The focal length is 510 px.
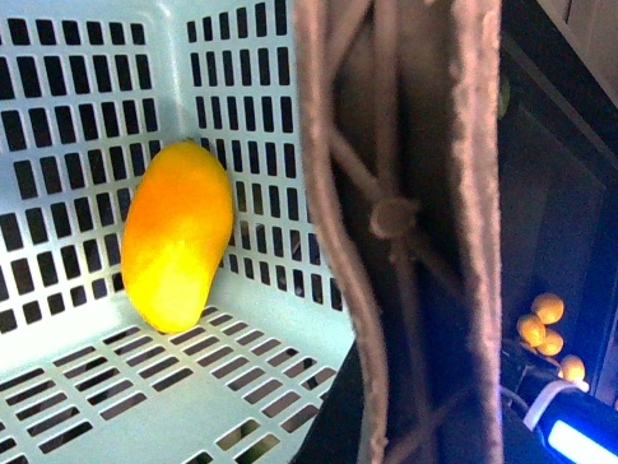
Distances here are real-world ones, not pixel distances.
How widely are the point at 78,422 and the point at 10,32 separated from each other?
197 mm

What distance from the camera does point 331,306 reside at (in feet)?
0.963

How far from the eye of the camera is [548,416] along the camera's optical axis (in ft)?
1.096

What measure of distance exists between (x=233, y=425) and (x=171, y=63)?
0.215 metres

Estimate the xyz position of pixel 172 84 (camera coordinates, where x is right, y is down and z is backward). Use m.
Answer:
(-0.084, -0.093, -0.319)

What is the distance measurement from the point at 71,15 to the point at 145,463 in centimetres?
23.1

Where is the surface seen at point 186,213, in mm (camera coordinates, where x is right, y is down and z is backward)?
(-69, -12, -295)

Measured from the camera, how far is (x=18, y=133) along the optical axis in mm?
272

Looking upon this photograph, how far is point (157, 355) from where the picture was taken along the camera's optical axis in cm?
30.8

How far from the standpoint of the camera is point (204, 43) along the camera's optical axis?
29.6cm

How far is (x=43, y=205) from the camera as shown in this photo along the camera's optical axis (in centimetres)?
29.0

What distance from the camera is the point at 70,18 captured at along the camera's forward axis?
0.275m

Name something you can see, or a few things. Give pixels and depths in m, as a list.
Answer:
- yellow-orange mango (179,233): 0.294 m

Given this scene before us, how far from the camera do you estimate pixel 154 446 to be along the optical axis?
24.4 cm

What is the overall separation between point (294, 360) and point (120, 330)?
119mm
